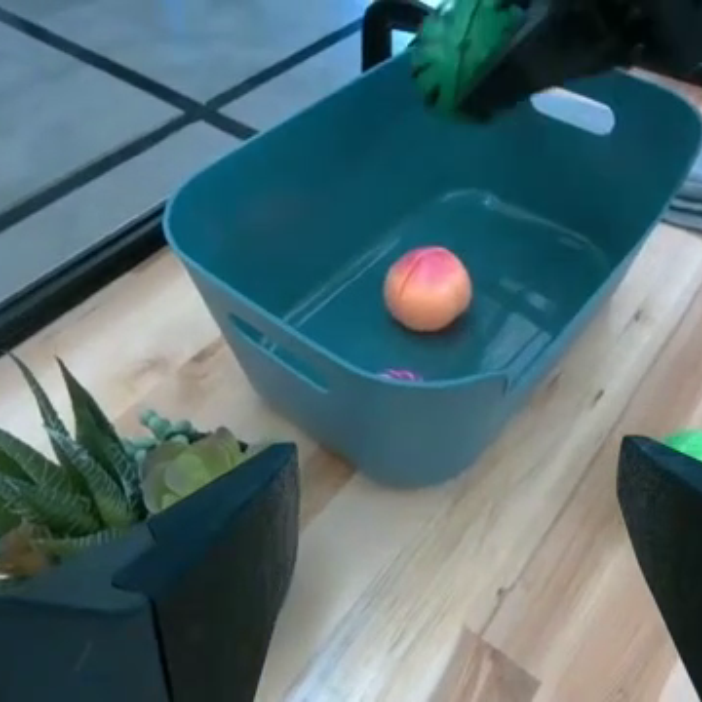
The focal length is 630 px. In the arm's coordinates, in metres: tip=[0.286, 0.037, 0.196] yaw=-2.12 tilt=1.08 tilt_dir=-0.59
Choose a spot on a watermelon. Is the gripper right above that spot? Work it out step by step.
Watermelon: pixel (455, 45)
Where the gripper would land: below the image
Offset right in the image ≈ 0.019 m
Offset up in the image ≈ 0.252 m
Image right, in the arm's axes = (cos(yaw), sin(yaw)) = (cos(-2.12), sin(-2.12)) = (-0.522, -0.853)
Image up, in the arm's axes = (-sin(yaw), cos(yaw)) = (0.853, -0.522)
Move = offset right × image right + offset up × image up = 0.019 × (-0.522, -0.853) + 0.252 × (0.853, -0.522) = (0.205, -0.148) m
Target = tip + move = (0.286, 0.037) + (0.205, -0.148) = (0.491, -0.111) m
Distance to move = √(0.205² + (-0.148)²) = 0.253 m
Lined up (within 0.02 m)? 0.253 ≥ 0.02, so no
